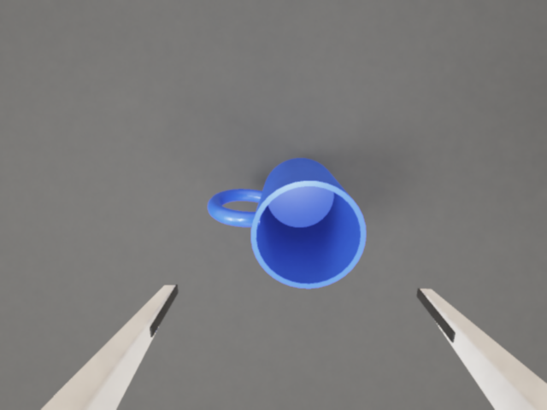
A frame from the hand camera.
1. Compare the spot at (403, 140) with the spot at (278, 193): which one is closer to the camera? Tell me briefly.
The spot at (278, 193) is closer to the camera.
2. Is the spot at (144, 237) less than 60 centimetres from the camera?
Yes
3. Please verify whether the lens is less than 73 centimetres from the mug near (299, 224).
Yes
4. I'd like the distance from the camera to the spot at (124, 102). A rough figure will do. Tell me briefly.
I'd estimate 28 centimetres.
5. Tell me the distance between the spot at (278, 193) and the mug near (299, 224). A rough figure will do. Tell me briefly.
Estimated: 12 centimetres.
